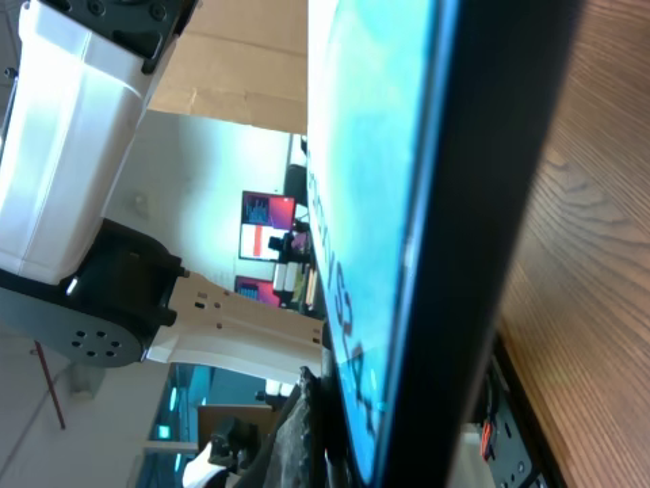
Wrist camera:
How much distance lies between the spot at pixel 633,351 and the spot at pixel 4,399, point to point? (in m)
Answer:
4.924
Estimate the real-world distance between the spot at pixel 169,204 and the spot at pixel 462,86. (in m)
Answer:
4.583
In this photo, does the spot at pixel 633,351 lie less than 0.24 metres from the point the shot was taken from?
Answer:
No
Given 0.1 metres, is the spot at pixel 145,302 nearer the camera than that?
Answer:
No
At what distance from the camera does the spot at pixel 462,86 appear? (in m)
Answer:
0.032
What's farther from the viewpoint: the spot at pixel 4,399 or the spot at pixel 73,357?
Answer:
spot at pixel 4,399
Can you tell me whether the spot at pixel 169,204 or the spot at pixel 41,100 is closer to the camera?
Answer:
spot at pixel 41,100
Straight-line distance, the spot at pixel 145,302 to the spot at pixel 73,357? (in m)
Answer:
0.063
